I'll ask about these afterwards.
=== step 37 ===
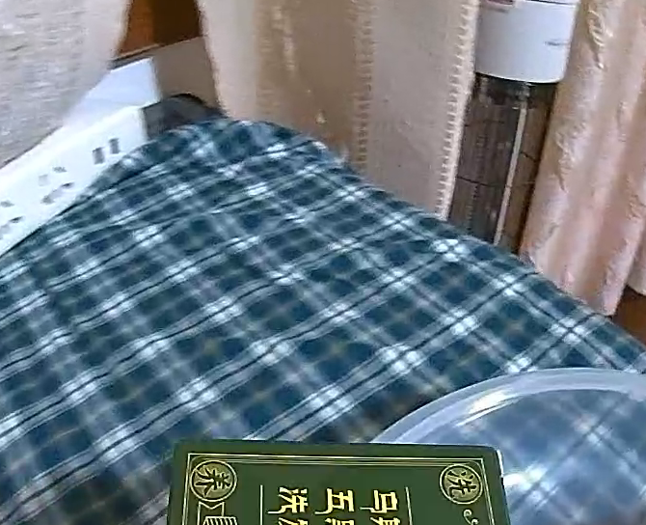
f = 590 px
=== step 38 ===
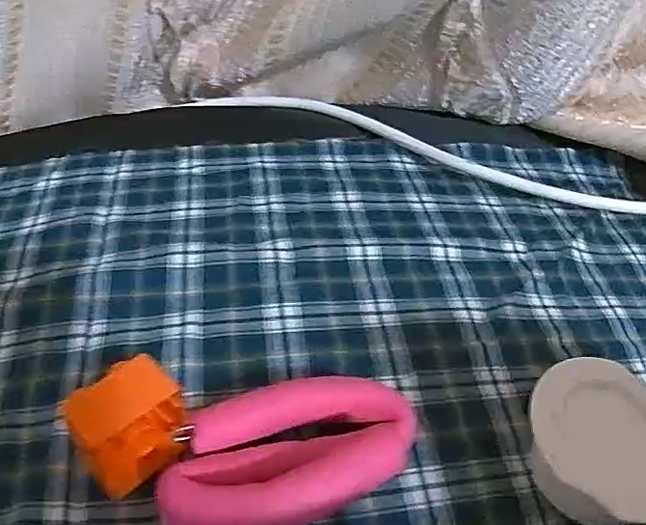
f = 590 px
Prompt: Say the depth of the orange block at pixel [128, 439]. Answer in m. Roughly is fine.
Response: 0.15m

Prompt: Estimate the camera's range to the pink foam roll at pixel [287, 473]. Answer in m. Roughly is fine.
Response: 0.15m

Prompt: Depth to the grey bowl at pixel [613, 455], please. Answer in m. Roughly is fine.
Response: 0.16m

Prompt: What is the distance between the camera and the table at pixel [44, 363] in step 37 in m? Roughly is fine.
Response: 0.25m

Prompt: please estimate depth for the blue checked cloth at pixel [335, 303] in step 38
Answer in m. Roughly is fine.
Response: 0.24m

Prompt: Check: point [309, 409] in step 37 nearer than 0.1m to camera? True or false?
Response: False

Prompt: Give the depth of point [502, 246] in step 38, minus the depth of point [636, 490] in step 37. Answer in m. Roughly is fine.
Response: 0.09m

